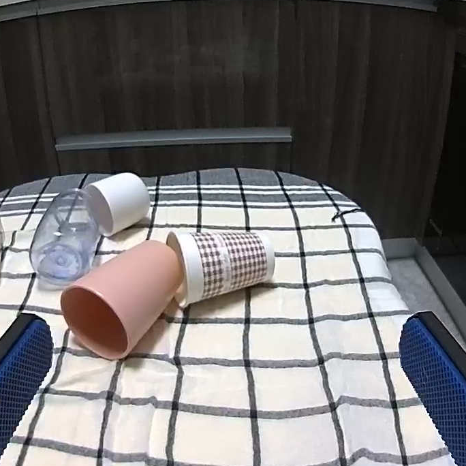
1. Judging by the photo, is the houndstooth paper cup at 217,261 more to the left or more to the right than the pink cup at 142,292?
right
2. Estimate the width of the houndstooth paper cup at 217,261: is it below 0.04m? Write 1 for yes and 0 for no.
0
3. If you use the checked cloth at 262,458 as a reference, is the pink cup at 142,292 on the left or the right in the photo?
left
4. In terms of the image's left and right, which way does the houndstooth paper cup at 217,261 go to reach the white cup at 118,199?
left
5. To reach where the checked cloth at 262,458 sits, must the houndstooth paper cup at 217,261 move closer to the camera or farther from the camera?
closer
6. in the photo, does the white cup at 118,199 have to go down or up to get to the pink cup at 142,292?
down
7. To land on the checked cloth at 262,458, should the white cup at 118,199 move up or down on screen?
down
